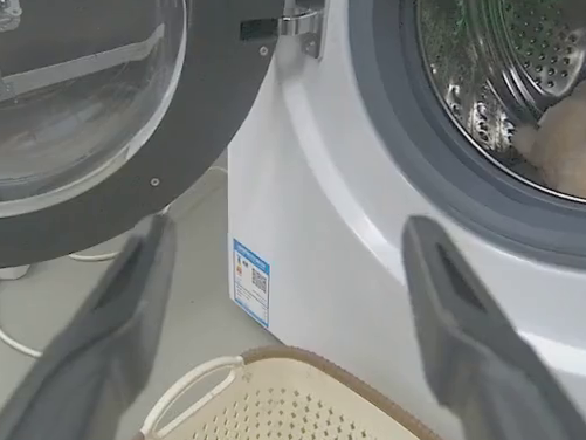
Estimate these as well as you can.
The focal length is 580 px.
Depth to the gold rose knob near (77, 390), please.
Not in this picture
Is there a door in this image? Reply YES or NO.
YES
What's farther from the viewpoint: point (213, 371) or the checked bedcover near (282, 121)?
Not in this picture
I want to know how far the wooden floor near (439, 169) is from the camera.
Not visible
